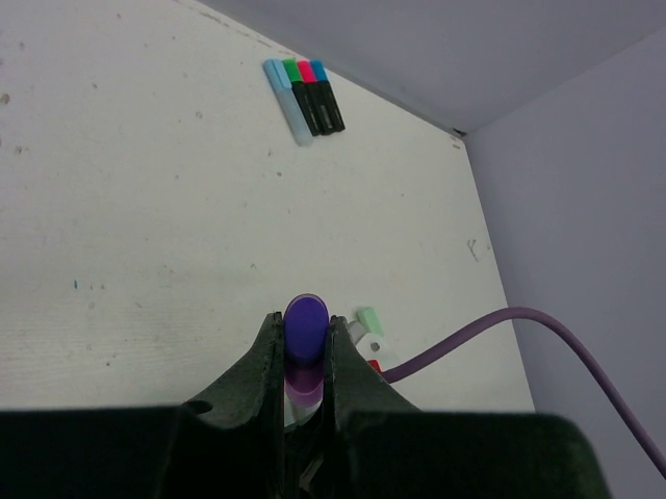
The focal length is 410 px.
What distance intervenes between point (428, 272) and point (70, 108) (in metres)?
0.498

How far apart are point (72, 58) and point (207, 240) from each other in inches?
7.62

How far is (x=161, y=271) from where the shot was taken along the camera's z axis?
0.347 m

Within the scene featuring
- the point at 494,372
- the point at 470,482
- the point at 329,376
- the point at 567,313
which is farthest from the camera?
the point at 567,313

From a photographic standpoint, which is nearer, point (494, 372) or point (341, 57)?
point (341, 57)

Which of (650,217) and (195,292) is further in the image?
(650,217)

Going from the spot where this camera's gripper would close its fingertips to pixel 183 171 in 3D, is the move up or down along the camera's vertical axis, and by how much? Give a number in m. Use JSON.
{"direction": "up", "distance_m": 0.103}

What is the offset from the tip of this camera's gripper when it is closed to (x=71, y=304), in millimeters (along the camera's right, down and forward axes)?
(-188, 13, 145)

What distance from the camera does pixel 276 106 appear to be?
511mm

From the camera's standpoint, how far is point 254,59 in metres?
0.510

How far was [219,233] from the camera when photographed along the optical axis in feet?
1.303

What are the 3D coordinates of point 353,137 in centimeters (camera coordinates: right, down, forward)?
(2.1, -17.3, 60.8)

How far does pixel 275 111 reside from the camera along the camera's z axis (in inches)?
19.94

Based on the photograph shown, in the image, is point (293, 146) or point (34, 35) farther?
point (293, 146)

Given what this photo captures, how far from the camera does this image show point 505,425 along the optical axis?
33 mm

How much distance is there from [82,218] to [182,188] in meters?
0.093

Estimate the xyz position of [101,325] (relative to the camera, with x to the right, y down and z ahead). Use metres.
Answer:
(-0.179, 0.055, 0.303)

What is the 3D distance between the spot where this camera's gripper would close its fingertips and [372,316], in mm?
351

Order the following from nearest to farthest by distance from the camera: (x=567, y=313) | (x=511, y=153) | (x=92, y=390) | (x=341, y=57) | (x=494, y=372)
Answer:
(x=92, y=390) < (x=341, y=57) < (x=494, y=372) < (x=567, y=313) < (x=511, y=153)

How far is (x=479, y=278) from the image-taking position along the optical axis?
75.6cm

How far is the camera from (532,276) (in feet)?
2.713

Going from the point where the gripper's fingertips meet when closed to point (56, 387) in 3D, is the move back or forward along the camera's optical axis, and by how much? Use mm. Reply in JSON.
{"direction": "forward", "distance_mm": 125}

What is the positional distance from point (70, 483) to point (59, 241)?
1.087 ft

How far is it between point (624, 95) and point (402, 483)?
930 mm

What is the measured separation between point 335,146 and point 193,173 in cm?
23.3

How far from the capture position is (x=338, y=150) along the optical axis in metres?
0.573

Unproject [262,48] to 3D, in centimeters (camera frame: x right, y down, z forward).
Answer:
(-10.0, -26.7, 52.6)
